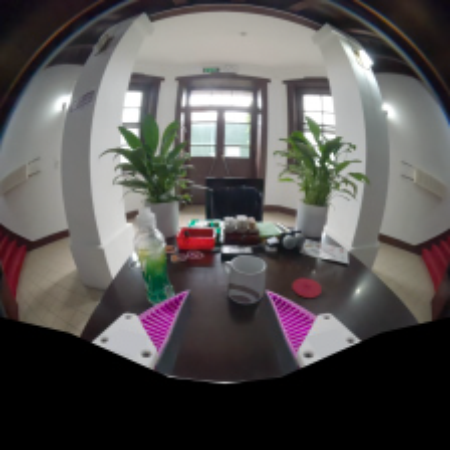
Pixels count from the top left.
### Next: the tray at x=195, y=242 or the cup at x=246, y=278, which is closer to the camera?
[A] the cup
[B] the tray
[A] the cup

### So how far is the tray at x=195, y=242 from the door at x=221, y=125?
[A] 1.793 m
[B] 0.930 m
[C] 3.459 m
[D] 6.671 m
[C] 3.459 m

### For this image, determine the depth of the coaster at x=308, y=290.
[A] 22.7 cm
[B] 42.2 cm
[B] 42.2 cm

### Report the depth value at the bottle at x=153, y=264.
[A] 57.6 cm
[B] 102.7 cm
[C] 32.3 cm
[C] 32.3 cm

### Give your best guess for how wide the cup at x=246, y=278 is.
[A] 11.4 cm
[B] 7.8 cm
[B] 7.8 cm

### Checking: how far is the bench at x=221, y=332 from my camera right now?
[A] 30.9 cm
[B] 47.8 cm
[A] 30.9 cm

